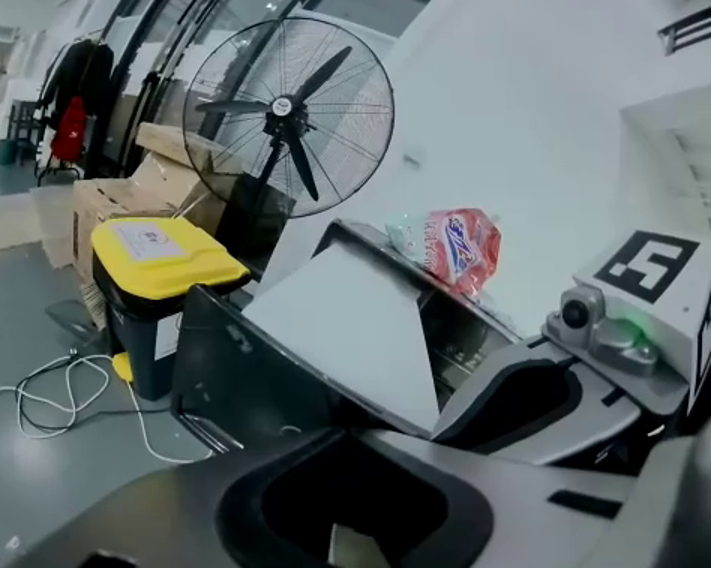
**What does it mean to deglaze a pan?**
Loosening browned bits with liquid

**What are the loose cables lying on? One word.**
Floor

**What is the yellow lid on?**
The yellow lid is on a black bin.

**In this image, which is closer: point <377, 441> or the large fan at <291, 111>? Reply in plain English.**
Pretty sure it's point <377, 441>.

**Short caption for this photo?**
Cluttered workshop corner with a fan

